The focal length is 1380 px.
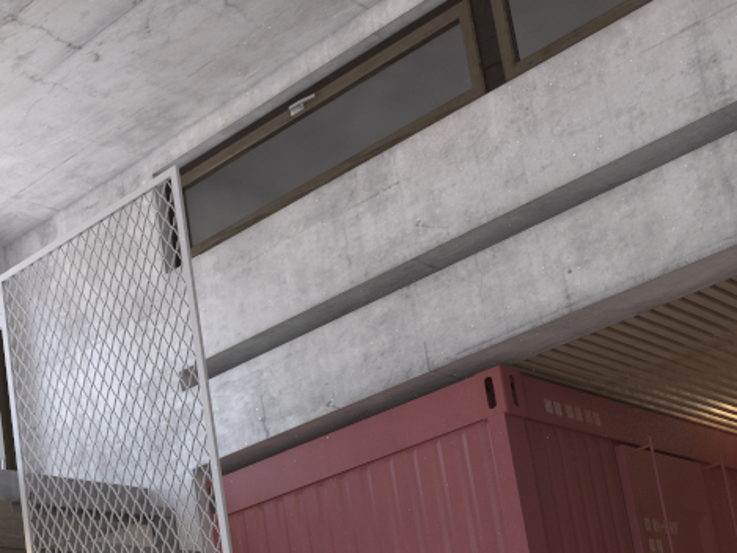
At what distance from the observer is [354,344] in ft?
22.4

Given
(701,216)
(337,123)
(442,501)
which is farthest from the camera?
(337,123)

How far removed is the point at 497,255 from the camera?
252 inches

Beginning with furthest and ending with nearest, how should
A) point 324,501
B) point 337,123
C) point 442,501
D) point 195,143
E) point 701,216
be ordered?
point 195,143 → point 337,123 → point 324,501 → point 442,501 → point 701,216

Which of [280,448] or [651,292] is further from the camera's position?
[280,448]

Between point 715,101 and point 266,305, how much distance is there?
2.46m

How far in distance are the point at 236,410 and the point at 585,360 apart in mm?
1800

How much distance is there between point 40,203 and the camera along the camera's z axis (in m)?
8.37

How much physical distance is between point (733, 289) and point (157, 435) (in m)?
3.14

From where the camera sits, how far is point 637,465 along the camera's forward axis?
7150mm

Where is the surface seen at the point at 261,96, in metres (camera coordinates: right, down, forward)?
(-0.57, -0.92, 7.58)

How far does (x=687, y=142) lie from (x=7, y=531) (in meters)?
3.95

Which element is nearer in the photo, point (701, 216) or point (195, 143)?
point (701, 216)

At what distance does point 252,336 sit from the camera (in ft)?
23.9

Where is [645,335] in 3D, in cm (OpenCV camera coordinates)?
(126, 28, 655)

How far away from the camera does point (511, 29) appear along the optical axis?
22.2 feet

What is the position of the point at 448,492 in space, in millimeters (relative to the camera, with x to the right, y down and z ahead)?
(380, 993, 6429)

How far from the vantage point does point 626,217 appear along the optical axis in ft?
19.8

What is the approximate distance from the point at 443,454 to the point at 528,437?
0.40 meters

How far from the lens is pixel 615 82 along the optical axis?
245 inches

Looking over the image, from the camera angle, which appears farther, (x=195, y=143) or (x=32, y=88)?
(x=195, y=143)

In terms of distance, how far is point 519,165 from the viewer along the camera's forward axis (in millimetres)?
6446

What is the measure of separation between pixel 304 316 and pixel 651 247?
76.0 inches
